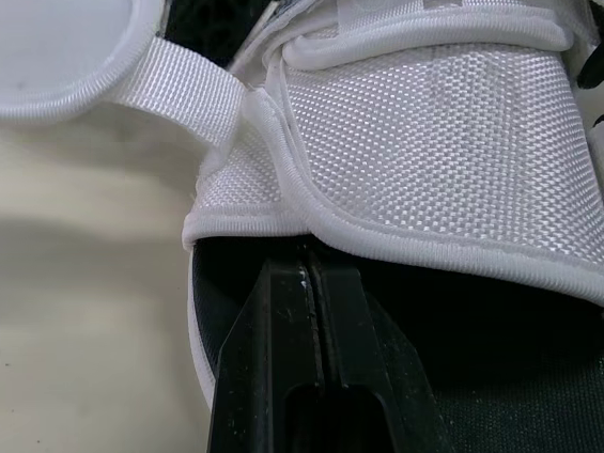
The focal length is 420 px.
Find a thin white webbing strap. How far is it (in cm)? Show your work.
Pixel: (174, 83)
Edge pixels: (134, 68), (238, 117)
Size in pixels = √((238 − 134)² + (117 − 68)²) = 115 px
Real size ≈ 2.5 cm
Distance from the camera = focal length × real size ÷ size in pixels = 420 × 2.5 ÷ 115 = 9.1 cm
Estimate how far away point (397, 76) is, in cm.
9.0
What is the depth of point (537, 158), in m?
0.080
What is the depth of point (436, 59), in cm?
8.9
